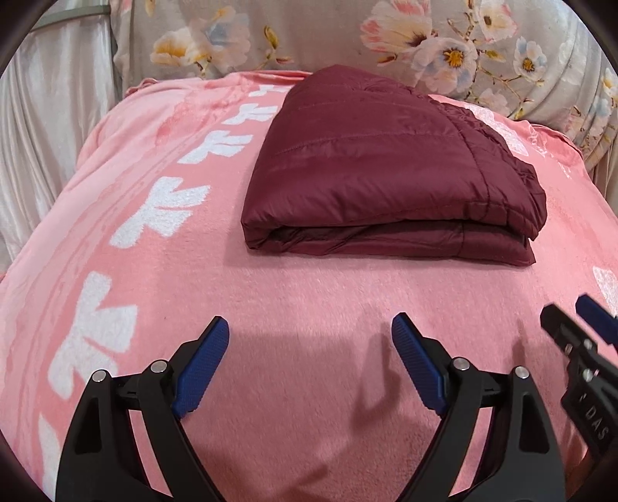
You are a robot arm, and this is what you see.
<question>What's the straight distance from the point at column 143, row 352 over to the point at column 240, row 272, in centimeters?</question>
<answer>Estimated: 8.7cm.</answer>
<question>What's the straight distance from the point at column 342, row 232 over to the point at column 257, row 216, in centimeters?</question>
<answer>Estimated: 5.3cm.</answer>
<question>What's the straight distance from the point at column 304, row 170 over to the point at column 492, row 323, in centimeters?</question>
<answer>Estimated: 16.0cm.</answer>
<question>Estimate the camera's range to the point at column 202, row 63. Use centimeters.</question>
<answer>Depth: 45.1cm.</answer>
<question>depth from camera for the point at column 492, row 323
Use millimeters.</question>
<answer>The point at column 492, row 323 sits about 118mm away.</answer>
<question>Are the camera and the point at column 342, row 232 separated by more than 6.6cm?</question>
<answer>Yep.</answer>
